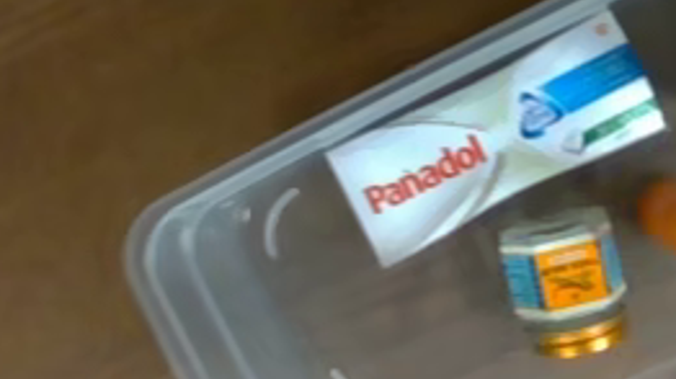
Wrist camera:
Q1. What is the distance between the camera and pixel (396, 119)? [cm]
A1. About 32.1 centimeters.

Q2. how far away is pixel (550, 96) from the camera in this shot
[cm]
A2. About 30.7 centimeters.

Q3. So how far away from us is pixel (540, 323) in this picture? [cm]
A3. About 31.4 centimeters.

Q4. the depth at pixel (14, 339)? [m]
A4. About 0.385 meters.

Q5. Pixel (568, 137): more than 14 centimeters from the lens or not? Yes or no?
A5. Yes.

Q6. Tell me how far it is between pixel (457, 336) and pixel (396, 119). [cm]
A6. About 10.1 centimeters.

